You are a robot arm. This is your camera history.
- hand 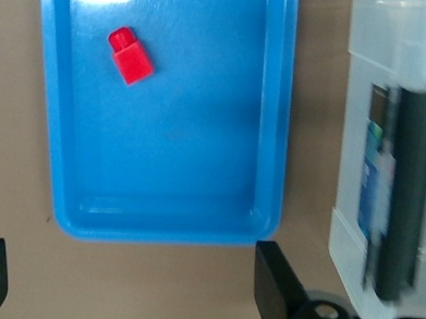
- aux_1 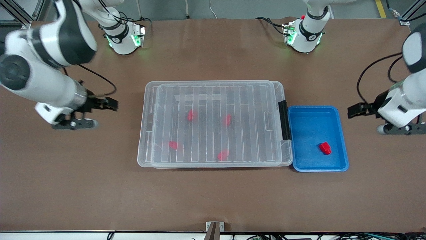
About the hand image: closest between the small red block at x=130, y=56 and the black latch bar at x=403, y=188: The black latch bar.
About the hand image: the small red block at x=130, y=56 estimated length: 59mm.
